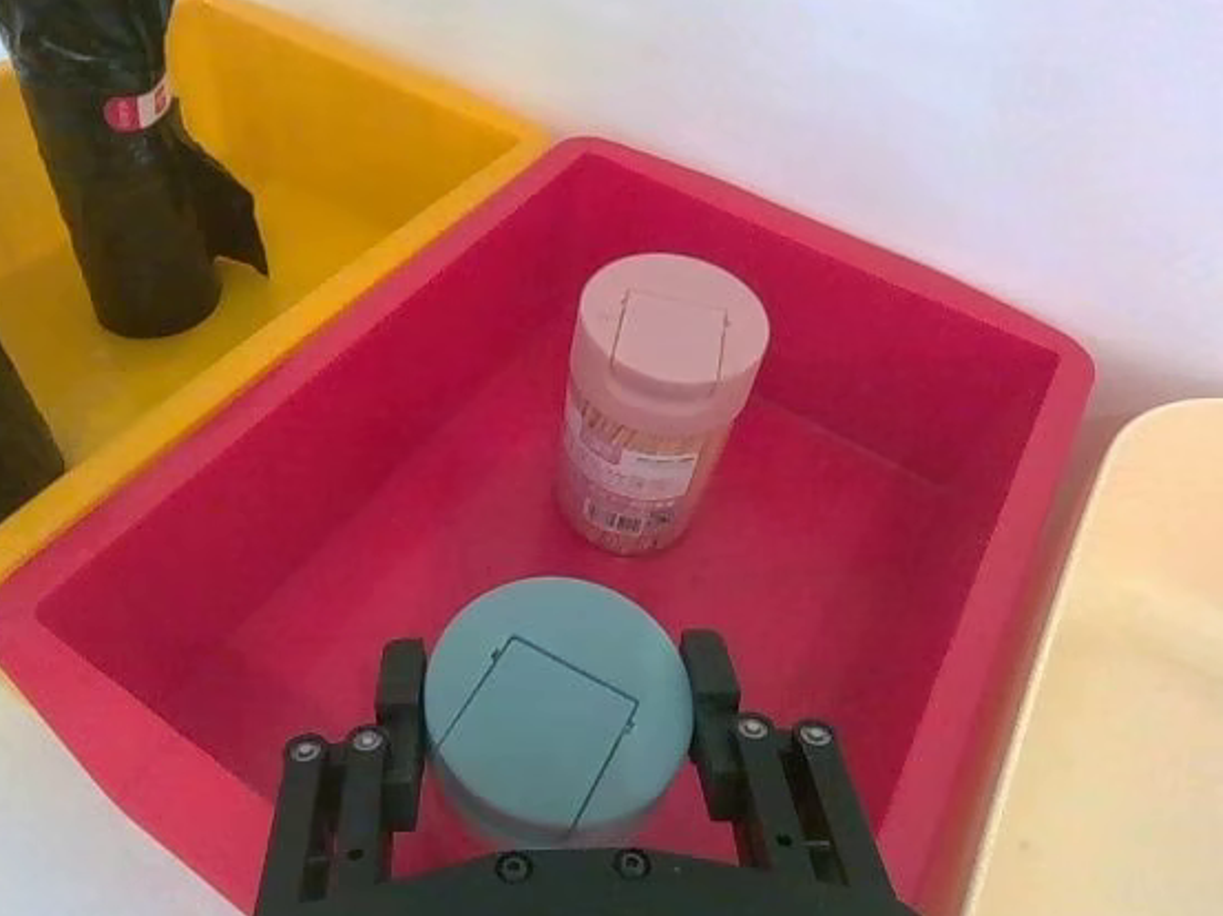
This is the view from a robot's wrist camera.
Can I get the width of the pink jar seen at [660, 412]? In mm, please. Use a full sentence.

The pink jar seen at [660, 412] has a width of 46mm.

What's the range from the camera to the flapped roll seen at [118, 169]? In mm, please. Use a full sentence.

Relative to the camera, the flapped roll seen at [118, 169] sits at a depth of 265mm.

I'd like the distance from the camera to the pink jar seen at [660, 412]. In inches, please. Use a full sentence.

The pink jar seen at [660, 412] has a depth from the camera of 8.6in.

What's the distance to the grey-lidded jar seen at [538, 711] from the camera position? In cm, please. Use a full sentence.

The depth of the grey-lidded jar seen at [538, 711] is 15.3cm.

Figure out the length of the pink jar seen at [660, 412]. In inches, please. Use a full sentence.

The actual length of the pink jar seen at [660, 412] is close to 3.5in.

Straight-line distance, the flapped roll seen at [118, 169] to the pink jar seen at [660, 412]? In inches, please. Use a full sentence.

The real-world distance between the flapped roll seen at [118, 169] and the pink jar seen at [660, 412] is approximately 7.2in.

